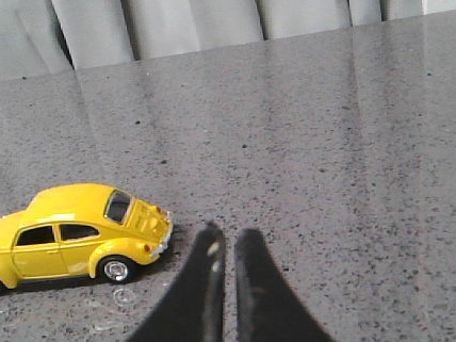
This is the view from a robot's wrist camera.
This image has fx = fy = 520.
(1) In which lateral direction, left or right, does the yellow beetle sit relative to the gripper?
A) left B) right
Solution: A
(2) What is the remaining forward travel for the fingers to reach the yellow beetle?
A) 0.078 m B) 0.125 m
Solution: B
